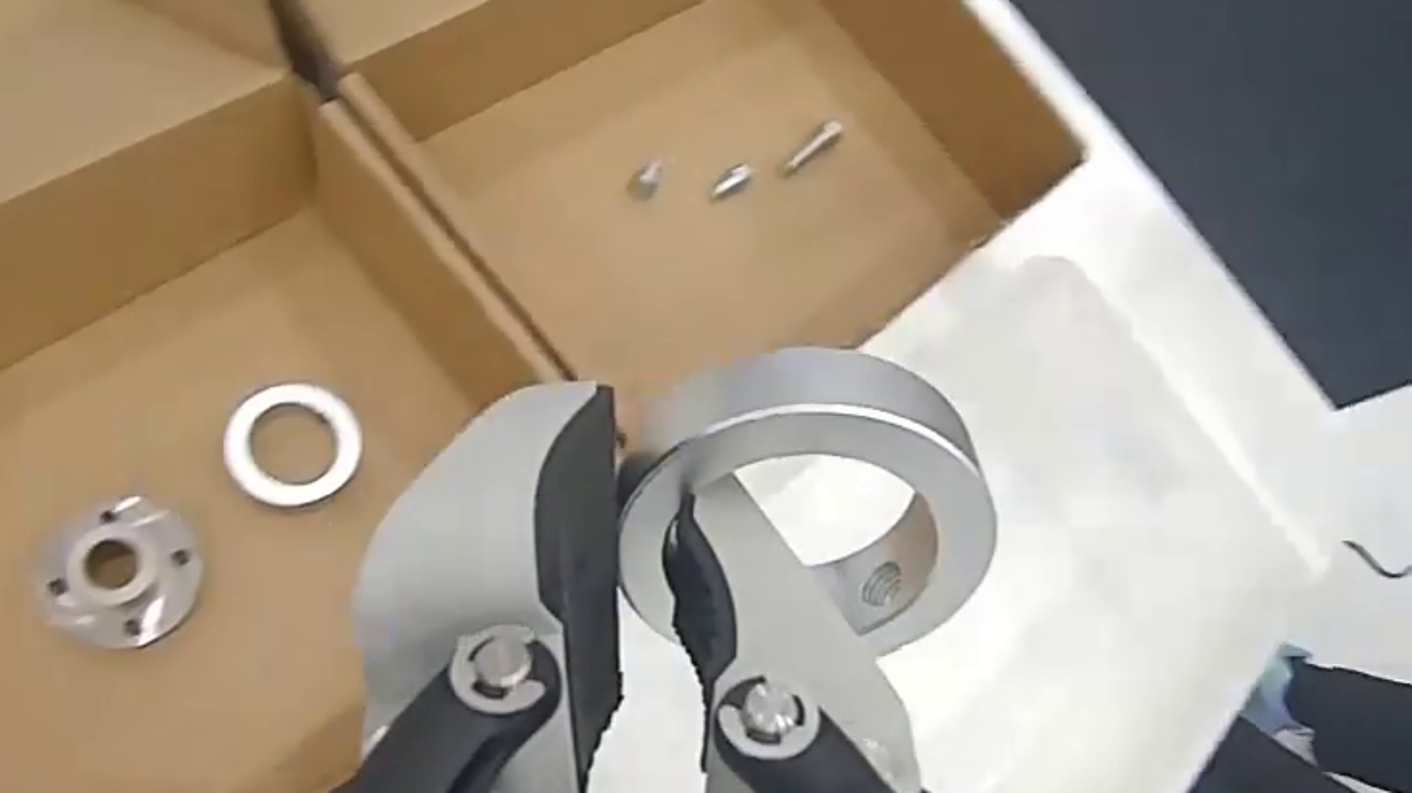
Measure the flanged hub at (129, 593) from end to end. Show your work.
True span: about 5.1 cm
Endpoints: (90, 515), (154, 642)
Span in pixels = sqrt((154 - 90)^2 + (642 - 515)^2) = 142 px
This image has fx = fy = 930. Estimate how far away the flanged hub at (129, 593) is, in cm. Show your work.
Distance = focal length * true span / span in pixels = 930 * 5.1 / 142 = 33.4 cm
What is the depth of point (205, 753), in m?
0.334
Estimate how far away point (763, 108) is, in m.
0.505
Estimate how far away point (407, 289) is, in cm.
38.9
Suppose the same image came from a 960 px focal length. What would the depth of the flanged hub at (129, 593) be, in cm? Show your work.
Distance = focal length * true span / span in pixels = 960 * 5.1 / 142 = 34.5 cm
